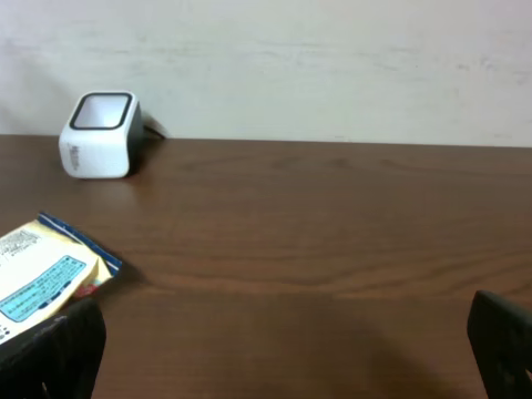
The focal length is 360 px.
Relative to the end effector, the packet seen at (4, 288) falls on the left.
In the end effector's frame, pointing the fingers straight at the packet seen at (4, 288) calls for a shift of 20.5 cm to the left and 10.1 cm down.
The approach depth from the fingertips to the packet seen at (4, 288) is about 14.1 cm.
